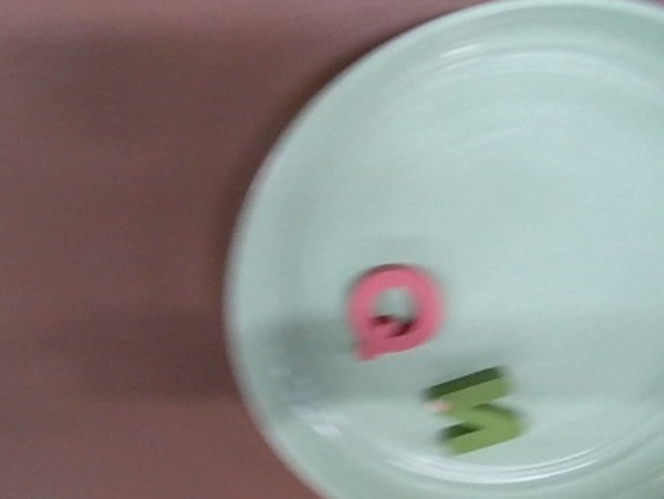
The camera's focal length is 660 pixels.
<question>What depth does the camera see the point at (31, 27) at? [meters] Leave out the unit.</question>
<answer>0.212</answer>
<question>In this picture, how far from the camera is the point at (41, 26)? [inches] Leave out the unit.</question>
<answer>8.3</answer>
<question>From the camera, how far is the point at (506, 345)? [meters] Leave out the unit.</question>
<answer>0.241</answer>
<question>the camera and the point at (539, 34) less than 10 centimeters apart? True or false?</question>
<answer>false</answer>
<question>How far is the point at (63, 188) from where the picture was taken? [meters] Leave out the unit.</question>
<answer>0.229</answer>
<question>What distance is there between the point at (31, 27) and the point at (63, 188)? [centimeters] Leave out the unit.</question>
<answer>5.2</answer>
